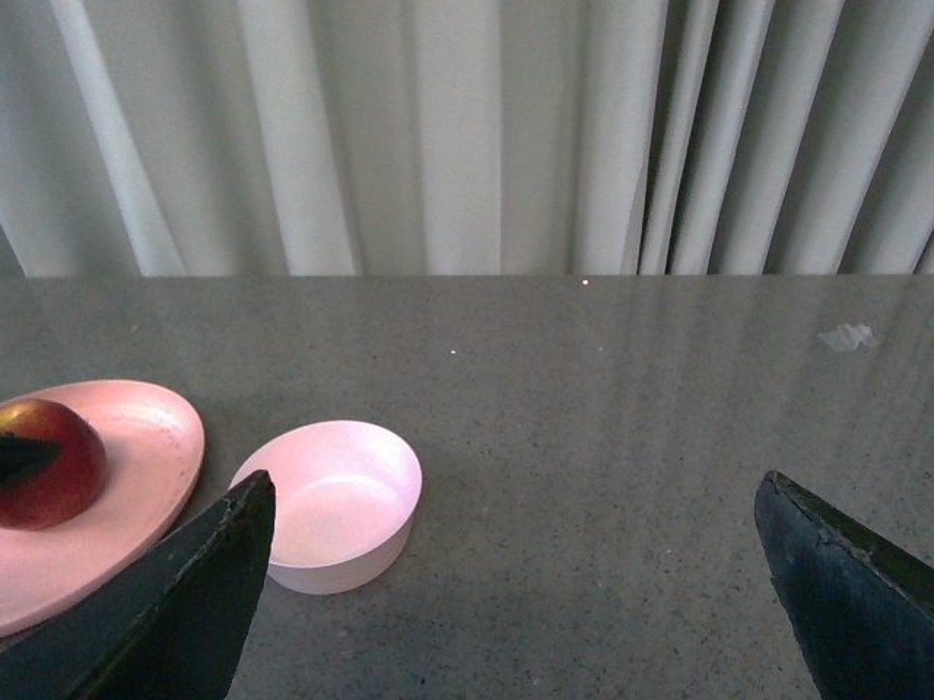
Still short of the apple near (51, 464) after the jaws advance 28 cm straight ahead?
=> Nope
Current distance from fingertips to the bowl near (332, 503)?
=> Distance is 33.1 cm.
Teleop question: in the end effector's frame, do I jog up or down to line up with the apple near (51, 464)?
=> Shift down.
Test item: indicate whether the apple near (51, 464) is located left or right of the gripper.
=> I'd say left.
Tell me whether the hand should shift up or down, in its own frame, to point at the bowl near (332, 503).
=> Go down.
